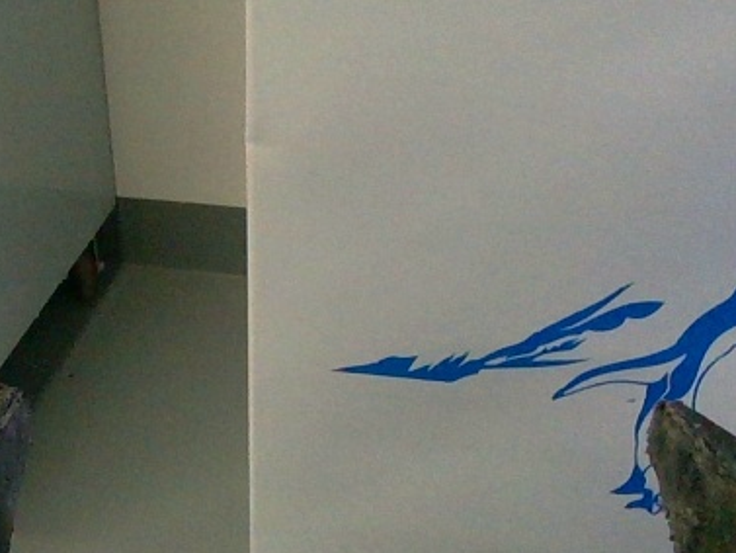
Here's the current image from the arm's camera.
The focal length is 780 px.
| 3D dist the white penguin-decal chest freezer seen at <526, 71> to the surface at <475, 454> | 16.9 centimeters |
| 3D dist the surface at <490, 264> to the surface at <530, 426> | 8.3 centimeters |
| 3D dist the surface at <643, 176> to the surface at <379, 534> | 20.4 centimeters |
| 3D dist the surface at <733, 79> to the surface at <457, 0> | 8.6 centimeters |
